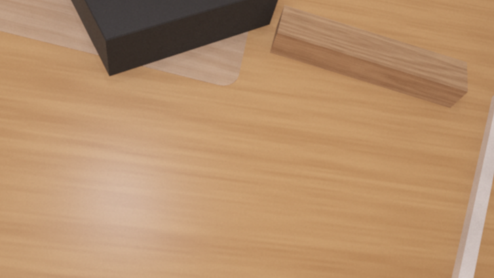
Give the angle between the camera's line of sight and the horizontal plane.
61 degrees
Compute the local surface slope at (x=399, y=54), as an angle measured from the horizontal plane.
0 degrees
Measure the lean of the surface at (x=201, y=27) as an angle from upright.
0 degrees
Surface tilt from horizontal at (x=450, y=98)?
90 degrees
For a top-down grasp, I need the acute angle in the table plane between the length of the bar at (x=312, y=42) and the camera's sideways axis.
13 degrees
